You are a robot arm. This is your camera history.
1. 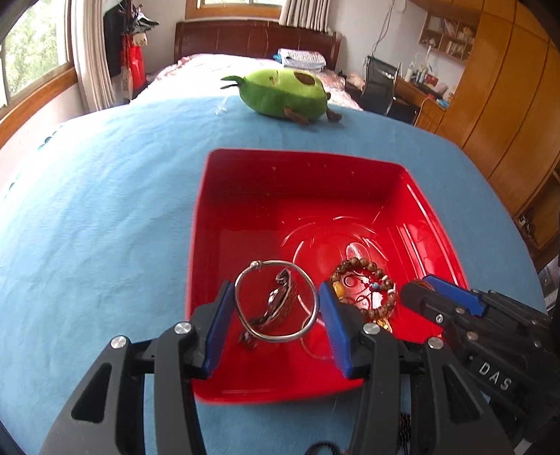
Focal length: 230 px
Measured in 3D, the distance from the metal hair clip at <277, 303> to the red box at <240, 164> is 15.1 centimeters.
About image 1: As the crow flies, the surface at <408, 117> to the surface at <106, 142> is 234.2 centimeters.
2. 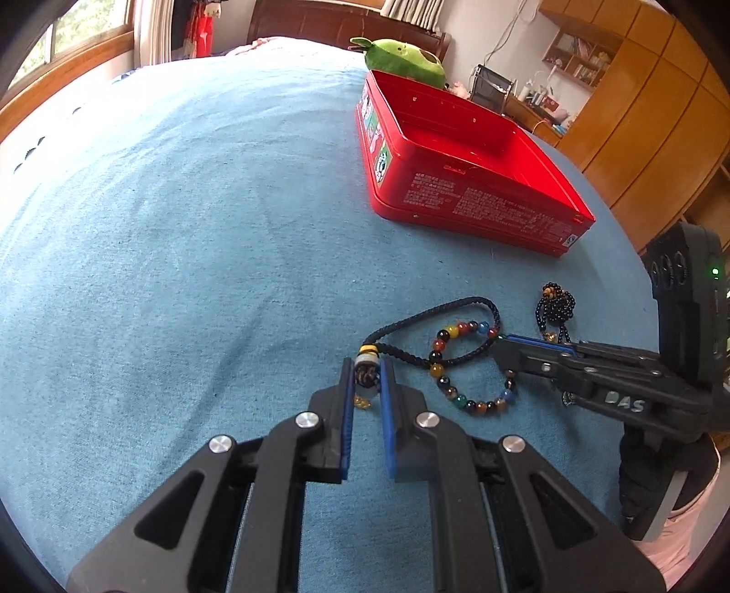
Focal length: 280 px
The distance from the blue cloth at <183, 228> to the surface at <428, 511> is 22.2 centimeters.
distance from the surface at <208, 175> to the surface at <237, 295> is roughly 11.8 centimeters
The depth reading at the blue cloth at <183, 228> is 15.2 centimeters.
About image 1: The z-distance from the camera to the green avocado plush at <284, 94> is 36.5 centimeters.
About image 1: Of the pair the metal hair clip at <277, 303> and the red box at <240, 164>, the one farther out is the red box.
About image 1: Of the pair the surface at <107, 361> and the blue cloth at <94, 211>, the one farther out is the blue cloth at <94, 211>.
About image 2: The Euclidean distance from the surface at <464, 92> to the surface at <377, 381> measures 286.9 centimeters.
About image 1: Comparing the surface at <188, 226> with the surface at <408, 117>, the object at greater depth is the surface at <408, 117>.
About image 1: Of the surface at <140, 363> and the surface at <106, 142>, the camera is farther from the surface at <106, 142>.
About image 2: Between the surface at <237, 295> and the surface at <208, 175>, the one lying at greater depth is the surface at <208, 175>.
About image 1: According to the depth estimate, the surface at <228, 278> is 20.5 centimeters from the camera.
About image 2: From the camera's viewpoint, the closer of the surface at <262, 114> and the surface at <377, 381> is the surface at <377, 381>.
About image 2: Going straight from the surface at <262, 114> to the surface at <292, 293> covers 24.5 centimeters.
